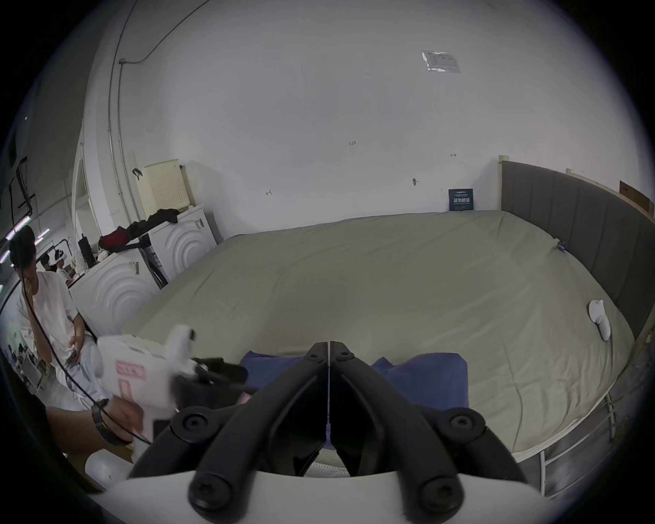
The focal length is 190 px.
What is the distance between the camera and the surface at <287, 340>?
Answer:
Approximately 17.0 inches.
Compare the depth of the surface at <299, 193> and the surface at <439, 169>. Which is farther?
Answer:
The surface at <299, 193>.
Any idea how far the surface at <390, 250> is from the surface at <287, 340>?
Answer:
Approximately 19.0 inches.
Now find how far the surface at <299, 193> is from the surface at <341, 183>.
Answer:
Approximately 11.7 inches.
Would you say the surface at <390, 250> or the surface at <271, 194> is farther from the camera?
Answer:
The surface at <271, 194>.
distance from camera to the surface at <200, 191>?
Answer:
Approximately 55.5 inches.
what depth is the surface at <341, 183> at
Answer:
Approximately 45.1 inches.
